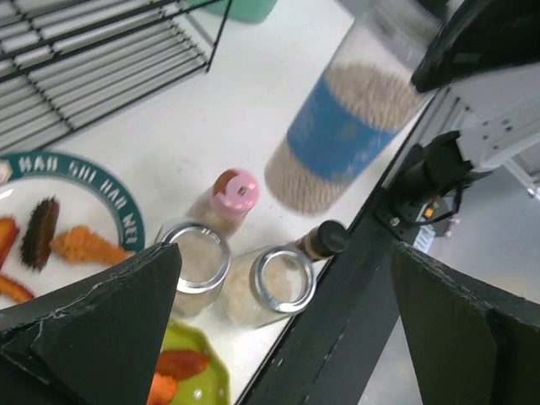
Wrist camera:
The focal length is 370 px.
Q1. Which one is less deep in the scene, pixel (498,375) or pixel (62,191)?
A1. Pixel (498,375) is nearer the lens.

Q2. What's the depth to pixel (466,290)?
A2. I'd estimate 9.0 centimetres.

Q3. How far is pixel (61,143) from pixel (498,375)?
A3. Just about 47.6 centimetres.

